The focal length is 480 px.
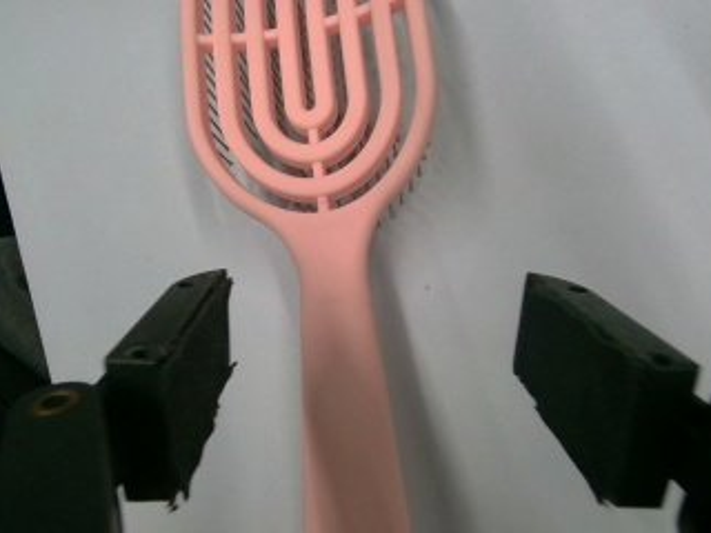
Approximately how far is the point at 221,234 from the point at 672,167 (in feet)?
0.495

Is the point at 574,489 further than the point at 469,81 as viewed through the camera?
No

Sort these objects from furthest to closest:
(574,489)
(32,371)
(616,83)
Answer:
(32,371)
(616,83)
(574,489)

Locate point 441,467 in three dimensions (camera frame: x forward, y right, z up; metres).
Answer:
(0.150, 0.026, -0.062)

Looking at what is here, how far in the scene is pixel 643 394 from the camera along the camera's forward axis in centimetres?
6.7

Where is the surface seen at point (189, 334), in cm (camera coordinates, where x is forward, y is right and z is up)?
(7.6, -2.6, -1.1)

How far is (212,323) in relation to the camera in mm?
87

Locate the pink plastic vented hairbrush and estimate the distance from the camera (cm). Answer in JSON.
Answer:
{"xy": [327, 209], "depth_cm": 13.6}

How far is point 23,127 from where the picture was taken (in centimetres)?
17.8

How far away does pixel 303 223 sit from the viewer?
135 mm

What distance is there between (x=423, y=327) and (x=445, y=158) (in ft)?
0.190

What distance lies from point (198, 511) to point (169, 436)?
102mm

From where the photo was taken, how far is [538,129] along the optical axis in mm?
167

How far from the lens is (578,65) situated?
170 mm

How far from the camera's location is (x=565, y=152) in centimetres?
16.5

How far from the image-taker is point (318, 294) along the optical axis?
13.0 centimetres

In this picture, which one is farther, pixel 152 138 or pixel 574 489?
pixel 152 138

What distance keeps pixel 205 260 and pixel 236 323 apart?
0.025 meters
